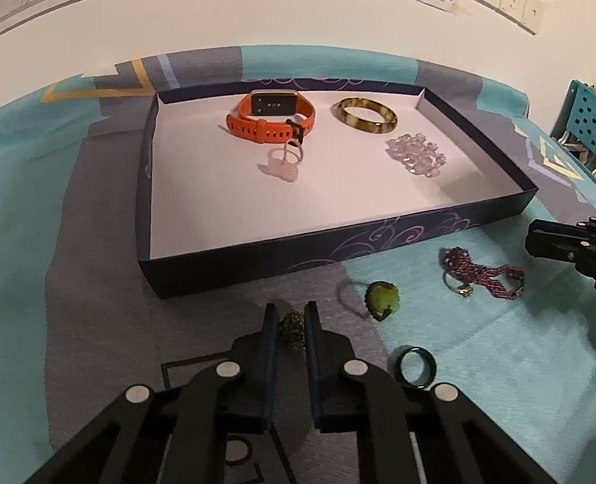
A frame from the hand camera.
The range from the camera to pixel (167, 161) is 20 cm.
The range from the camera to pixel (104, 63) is 23 cm.
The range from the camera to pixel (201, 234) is 16 cm.
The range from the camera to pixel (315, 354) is 9 cm.
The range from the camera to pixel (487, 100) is 43 cm.
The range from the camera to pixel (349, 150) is 23 cm.
